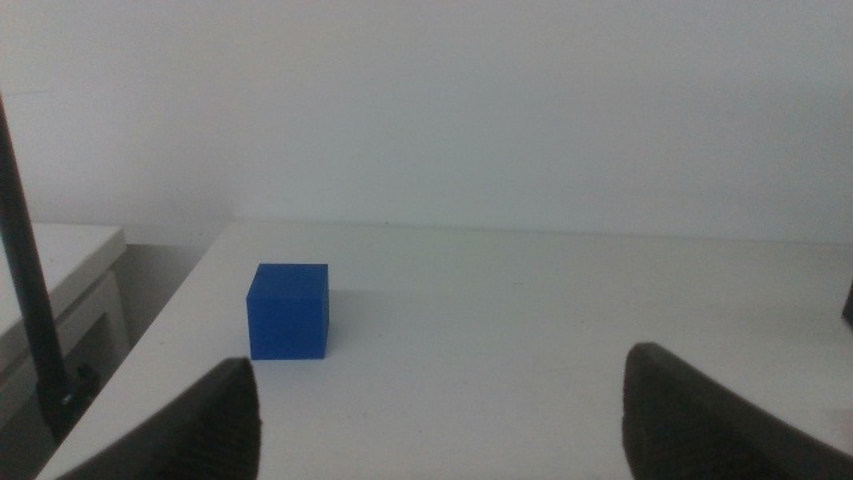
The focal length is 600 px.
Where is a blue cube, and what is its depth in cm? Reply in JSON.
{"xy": [287, 311], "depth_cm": 41.7}
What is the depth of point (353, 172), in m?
0.636
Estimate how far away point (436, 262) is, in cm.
59.6
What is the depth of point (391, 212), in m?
0.654
